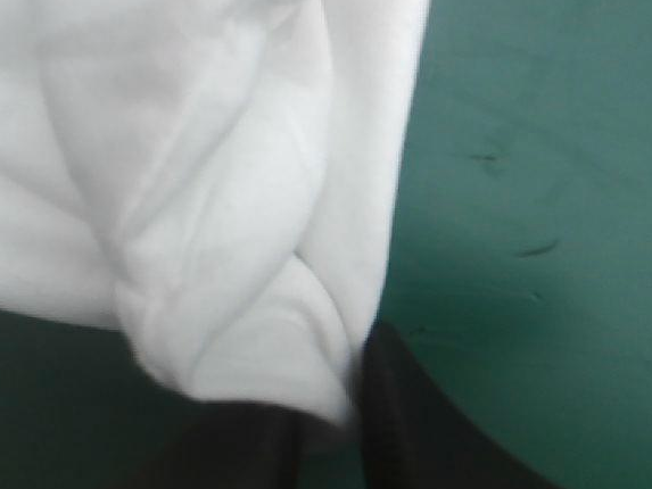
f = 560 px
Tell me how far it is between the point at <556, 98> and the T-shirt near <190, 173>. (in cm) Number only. 7.4
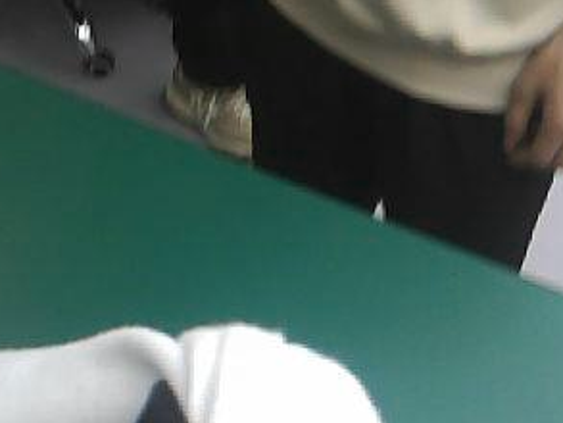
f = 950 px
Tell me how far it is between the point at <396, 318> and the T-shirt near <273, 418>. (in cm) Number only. 55.6
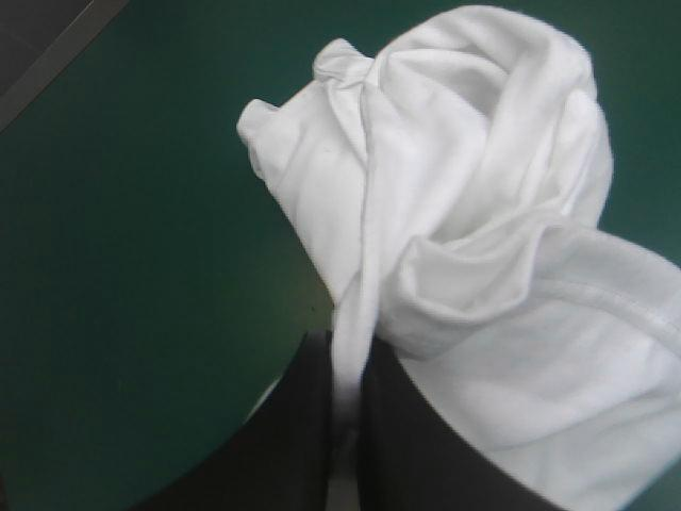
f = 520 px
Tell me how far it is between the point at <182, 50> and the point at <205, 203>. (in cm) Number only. 17.9
